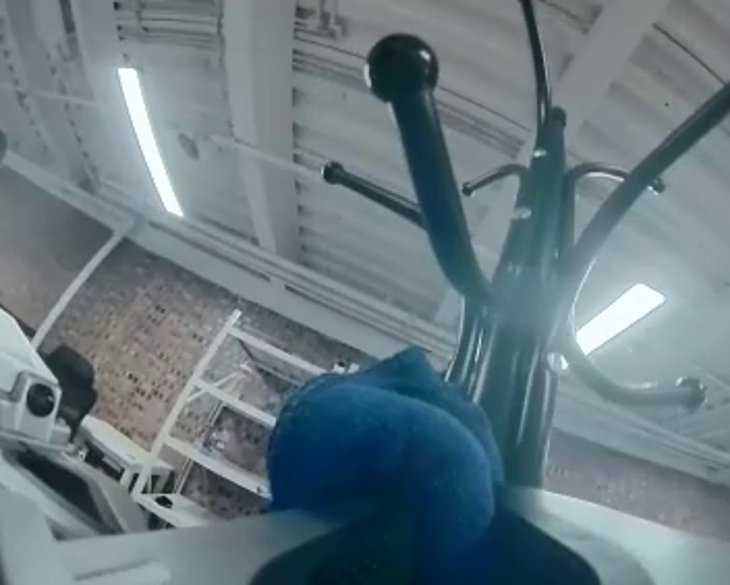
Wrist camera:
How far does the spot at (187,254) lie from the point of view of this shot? 3.3 meters
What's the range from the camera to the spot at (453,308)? 2.5 meters
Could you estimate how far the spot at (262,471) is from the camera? 2.3 meters
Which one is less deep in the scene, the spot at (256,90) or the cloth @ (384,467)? The cloth @ (384,467)
